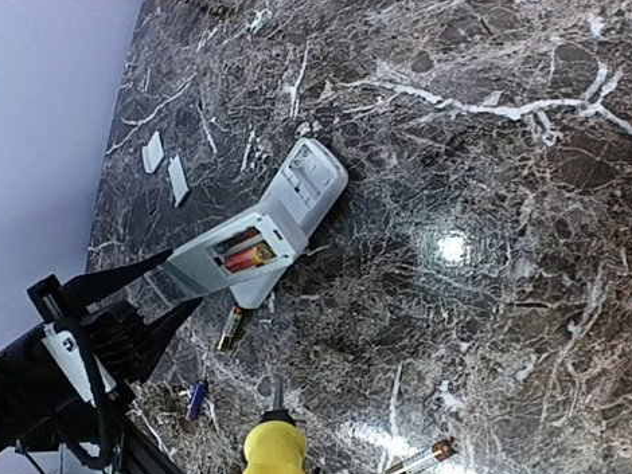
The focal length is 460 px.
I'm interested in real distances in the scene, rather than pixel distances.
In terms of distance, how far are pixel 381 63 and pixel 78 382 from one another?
0.913 ft

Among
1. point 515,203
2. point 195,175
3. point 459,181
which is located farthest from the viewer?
point 195,175

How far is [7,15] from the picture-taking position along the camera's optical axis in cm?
60.0

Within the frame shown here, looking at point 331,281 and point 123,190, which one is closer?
point 331,281

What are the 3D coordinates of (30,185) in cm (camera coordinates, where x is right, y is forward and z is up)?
(-47.0, 65.7, 9.1)

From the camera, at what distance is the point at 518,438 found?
200mm

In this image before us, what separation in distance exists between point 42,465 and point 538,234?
896mm

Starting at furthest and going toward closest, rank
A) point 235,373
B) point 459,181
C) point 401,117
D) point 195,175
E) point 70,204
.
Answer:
point 70,204 > point 195,175 > point 235,373 > point 401,117 > point 459,181

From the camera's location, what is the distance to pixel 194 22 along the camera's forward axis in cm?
53.4

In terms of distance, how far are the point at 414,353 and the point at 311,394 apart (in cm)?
8.7

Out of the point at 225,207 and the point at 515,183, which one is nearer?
the point at 515,183

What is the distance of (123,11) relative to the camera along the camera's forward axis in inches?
29.37

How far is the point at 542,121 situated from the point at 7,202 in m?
0.744

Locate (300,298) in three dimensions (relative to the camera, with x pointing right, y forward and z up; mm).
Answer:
(-11, 325, -44)

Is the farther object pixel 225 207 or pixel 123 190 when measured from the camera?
pixel 123 190

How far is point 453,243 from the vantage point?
24.8 cm

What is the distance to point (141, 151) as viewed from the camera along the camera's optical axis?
58.4cm

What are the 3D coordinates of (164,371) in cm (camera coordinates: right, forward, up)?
(-15.9, 45.3, -14.2)

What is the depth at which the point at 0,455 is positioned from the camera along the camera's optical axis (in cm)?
62.2

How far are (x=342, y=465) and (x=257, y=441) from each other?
6.98 inches

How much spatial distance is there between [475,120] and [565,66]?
6.1 centimetres

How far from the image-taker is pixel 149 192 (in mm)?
538

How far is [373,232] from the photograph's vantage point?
0.951ft
